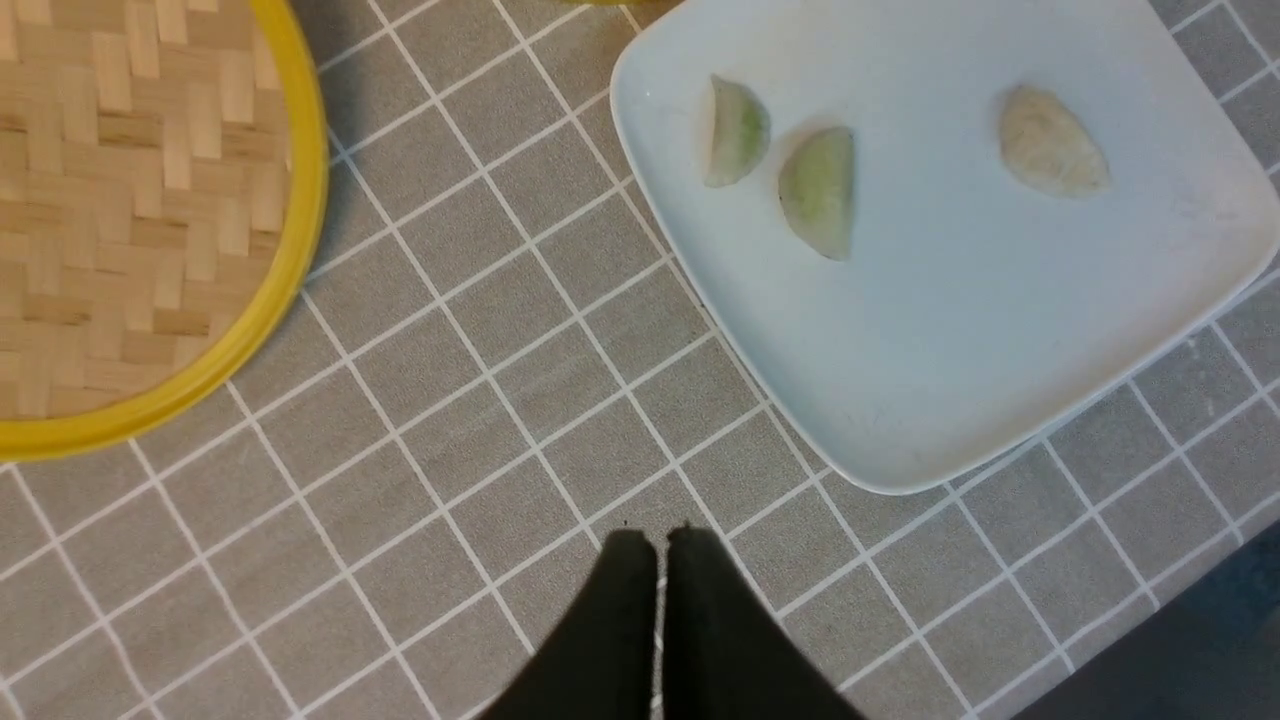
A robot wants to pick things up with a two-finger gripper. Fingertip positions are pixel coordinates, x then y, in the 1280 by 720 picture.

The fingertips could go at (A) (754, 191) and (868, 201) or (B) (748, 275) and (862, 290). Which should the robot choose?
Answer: A

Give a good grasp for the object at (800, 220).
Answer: [[752, 192], [871, 193]]

